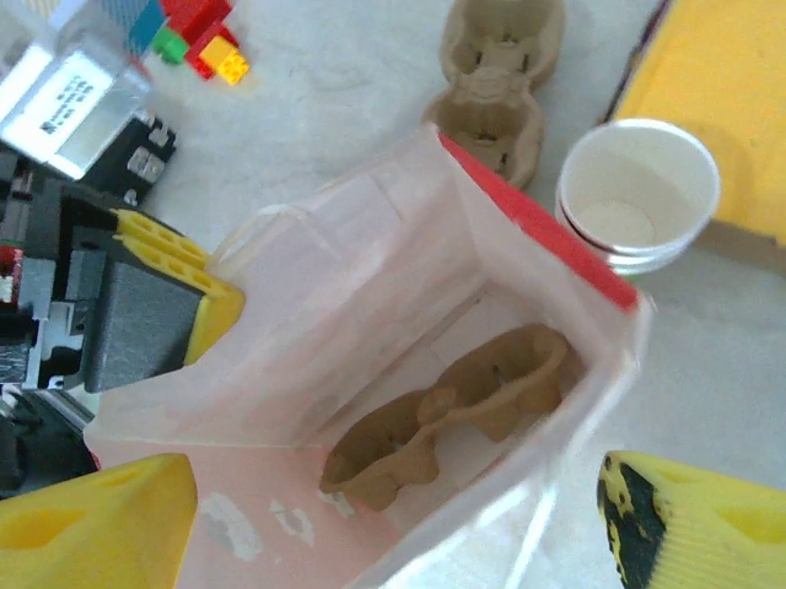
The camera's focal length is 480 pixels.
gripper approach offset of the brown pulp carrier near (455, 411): 199 millimetres
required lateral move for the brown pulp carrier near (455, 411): Right
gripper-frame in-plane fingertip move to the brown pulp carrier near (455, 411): 45 millimetres right; 149 millimetres down
